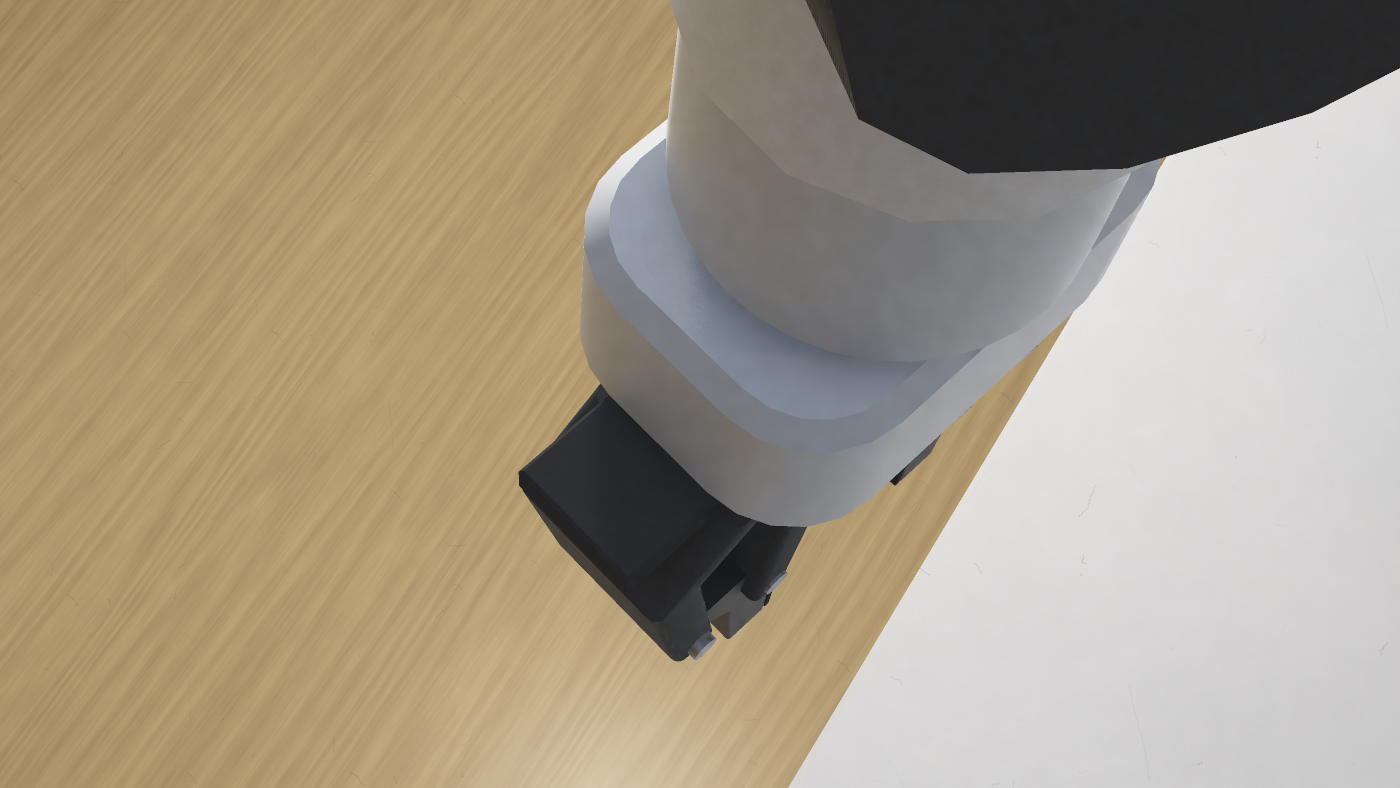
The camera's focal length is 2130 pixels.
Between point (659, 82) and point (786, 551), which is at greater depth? Point (659, 82)
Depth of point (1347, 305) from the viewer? 0.675 metres
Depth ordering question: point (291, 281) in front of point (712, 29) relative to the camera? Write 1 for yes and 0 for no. 0
